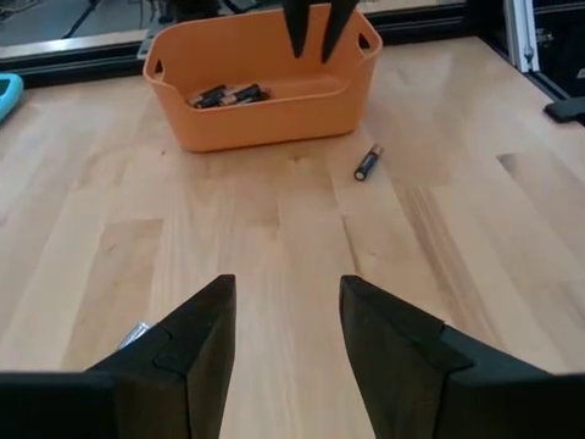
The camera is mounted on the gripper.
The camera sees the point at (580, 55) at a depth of 54.7 centimetres.
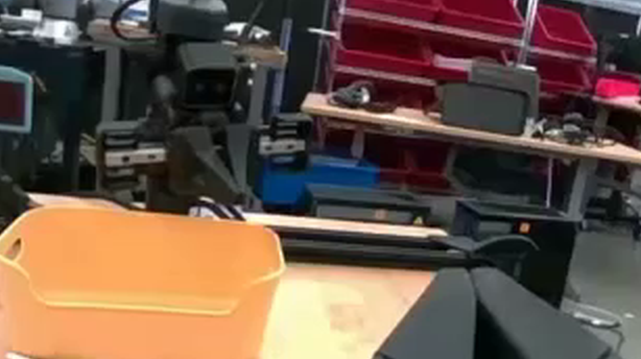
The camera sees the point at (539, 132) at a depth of 317.4 centimetres.
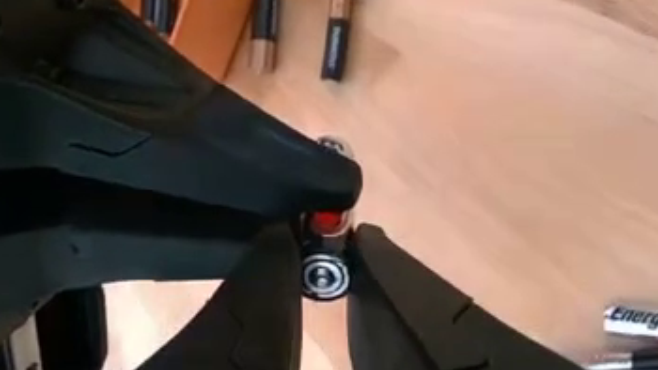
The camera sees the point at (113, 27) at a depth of 12.6 centimetres.
